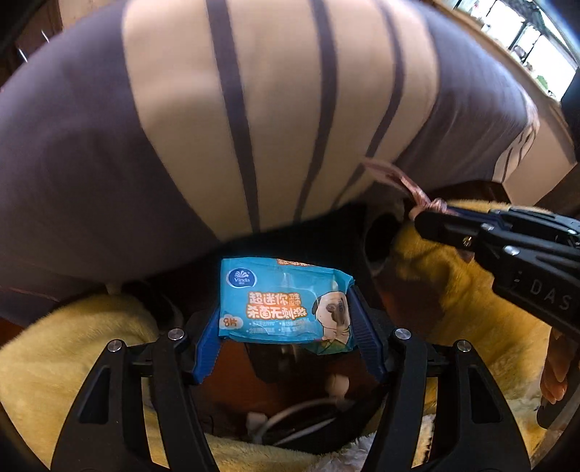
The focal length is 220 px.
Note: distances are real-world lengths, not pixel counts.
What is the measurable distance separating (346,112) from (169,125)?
0.341 feet

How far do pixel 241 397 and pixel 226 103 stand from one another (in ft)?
1.709

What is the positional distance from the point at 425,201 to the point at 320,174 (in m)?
0.093

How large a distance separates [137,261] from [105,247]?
5.9cm

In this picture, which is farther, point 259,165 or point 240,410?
point 240,410

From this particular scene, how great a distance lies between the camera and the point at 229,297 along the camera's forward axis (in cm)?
9.9

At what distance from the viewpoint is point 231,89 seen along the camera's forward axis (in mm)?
90

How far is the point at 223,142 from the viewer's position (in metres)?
0.113

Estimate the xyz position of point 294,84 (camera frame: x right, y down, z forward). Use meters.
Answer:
(0.002, -0.079, 0.099)

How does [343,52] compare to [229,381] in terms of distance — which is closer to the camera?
[343,52]

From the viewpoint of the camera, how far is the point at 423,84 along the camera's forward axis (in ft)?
0.381

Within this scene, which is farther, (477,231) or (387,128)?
(387,128)

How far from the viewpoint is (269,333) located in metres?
0.093

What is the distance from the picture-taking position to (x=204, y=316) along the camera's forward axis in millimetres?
88

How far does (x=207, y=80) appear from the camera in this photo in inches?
3.27

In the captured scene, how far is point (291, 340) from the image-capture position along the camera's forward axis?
3.67 inches

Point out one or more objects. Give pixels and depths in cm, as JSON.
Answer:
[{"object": "blue wet-wipe packet", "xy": [283, 301], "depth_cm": 10.3}, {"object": "wrapper", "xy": [402, 181], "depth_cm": 13.6}]

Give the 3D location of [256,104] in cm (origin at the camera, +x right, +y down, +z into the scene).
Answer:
(-1.8, -6.7, 10.1)
